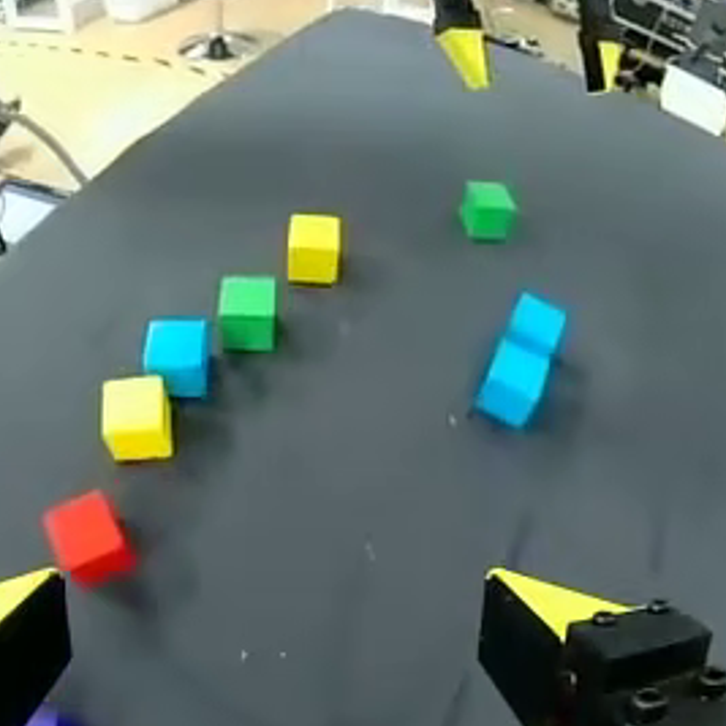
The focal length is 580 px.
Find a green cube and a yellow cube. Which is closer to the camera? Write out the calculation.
Green cube: at (251, 295), depth ≈ 31.4 cm
Yellow cube: at (134, 403), depth ≈ 27.2 cm
Compare the depths: 27.2 < 31.4
Answer: yellow cube
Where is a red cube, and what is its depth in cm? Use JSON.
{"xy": [88, 539], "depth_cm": 23.1}
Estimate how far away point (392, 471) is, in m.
0.288
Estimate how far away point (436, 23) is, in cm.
28.1
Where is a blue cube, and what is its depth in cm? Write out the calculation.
Position in the image: (178, 343)
Edge pixels: (174, 395), (178, 319)
Size in pixels = √((178 − 174)² + (395 − 319)²) = 76 px
True size ≈ 4.0 cm
Depth = focal length × true size / size in pixels = 580 × 4.0 / 76 = 30.5 cm
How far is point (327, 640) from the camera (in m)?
0.238
